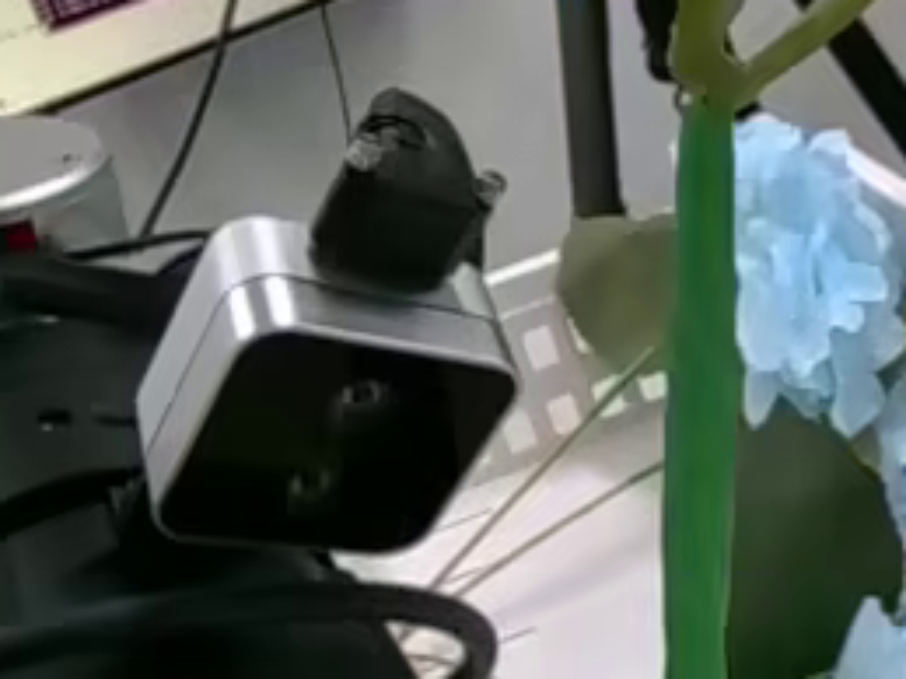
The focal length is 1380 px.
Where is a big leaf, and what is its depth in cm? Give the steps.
Location: (809, 530)
Endpoints: (812, 677), (825, 425)
Apparent size = √((825 - 812)² + (677 - 425)²) = 252 px
Actual size ≈ 8.1 cm
Distance from the camera = focal length × actual size / apparent size = 1380 × 8.1 / 252 = 44.4 cm
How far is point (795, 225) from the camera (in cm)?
57.3
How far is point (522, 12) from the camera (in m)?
2.143
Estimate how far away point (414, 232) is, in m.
0.179
